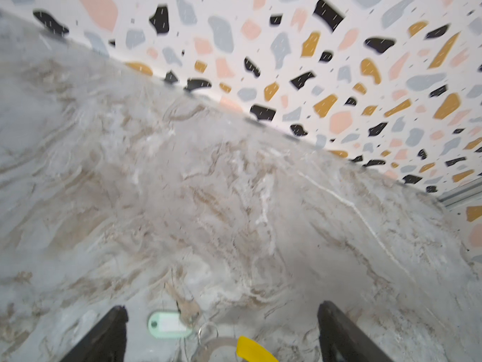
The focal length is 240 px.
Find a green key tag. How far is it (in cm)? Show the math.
Location: (165, 325)
Endpoints: (147, 325), (184, 325)
Span in the image = 184 - 147 = 37 px
Real span ≈ 3.9 cm
Distance from the camera = focal length × real span / span in the image = 240 × 3.9 / 37 = 25.3 cm
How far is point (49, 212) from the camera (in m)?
0.26
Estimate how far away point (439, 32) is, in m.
0.39
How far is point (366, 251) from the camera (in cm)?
45.1
